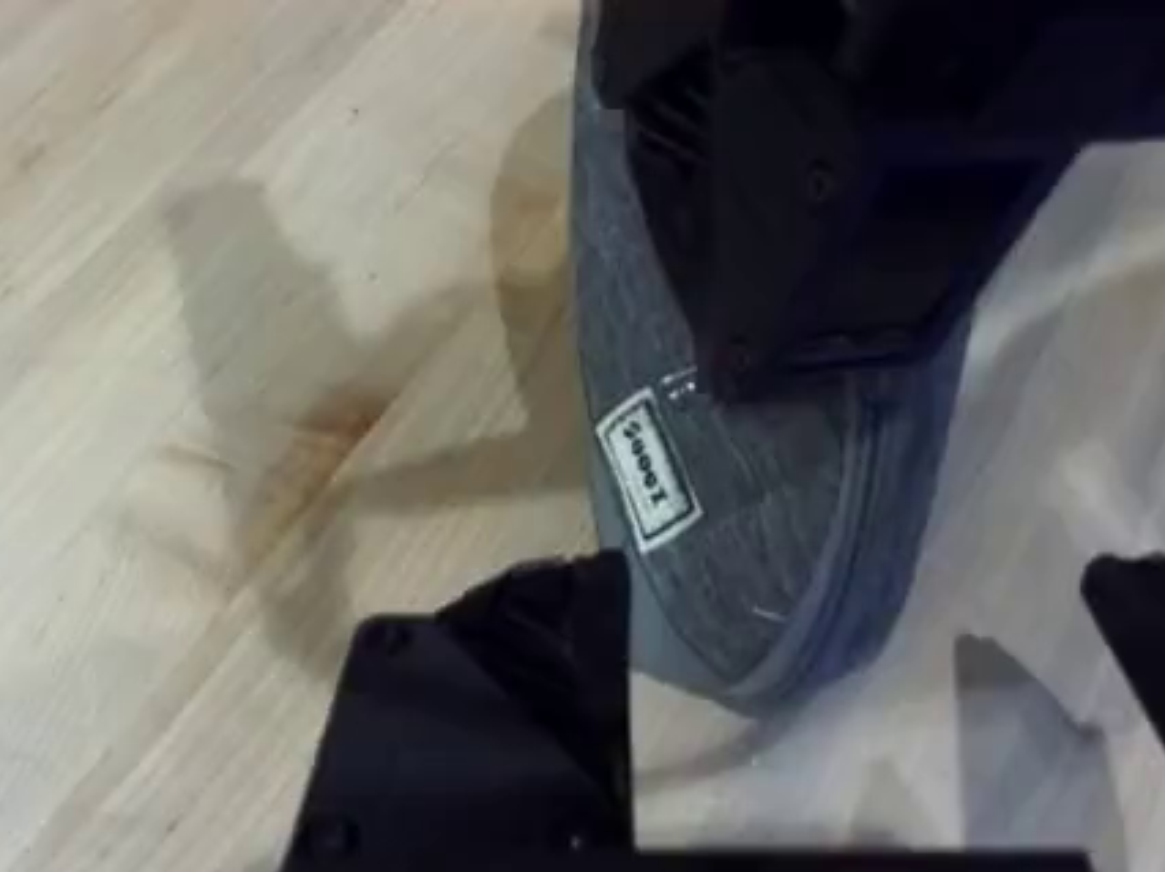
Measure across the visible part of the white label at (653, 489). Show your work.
Physical size ~ 3.6 cm
Opposite edges: (620, 406), (672, 535)
Size in pixels = sqrt((672 - 620)**2 + (535 - 406)**2) = 139 px
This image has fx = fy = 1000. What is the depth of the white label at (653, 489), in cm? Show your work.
Distance from the camera = focal length * physical size / size in pixels = 1000 * 3.6 / 139 = 25.9 cm
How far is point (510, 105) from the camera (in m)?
0.338
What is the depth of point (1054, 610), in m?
0.287
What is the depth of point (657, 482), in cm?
23.9
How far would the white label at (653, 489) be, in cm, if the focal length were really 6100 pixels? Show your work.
Distance from the camera = focal length * physical size / size in pixels = 6100 * 3.6 / 139 = 158.0 cm
